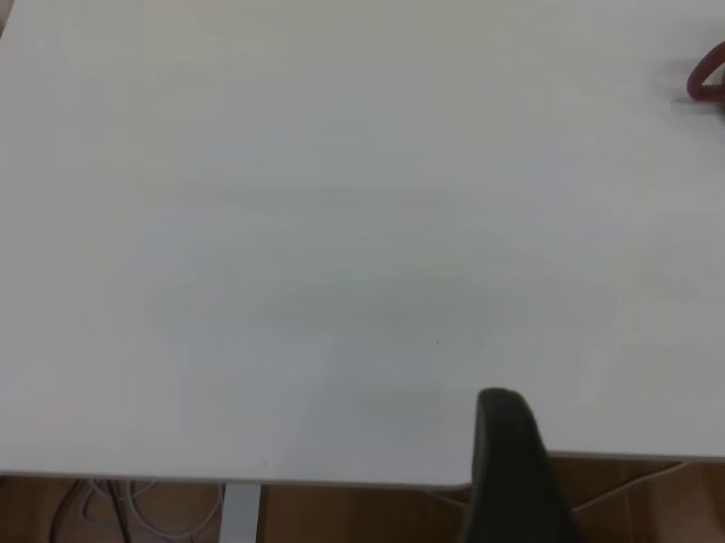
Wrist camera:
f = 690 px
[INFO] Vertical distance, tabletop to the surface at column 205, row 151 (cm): 0.0
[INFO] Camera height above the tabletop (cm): 46.7
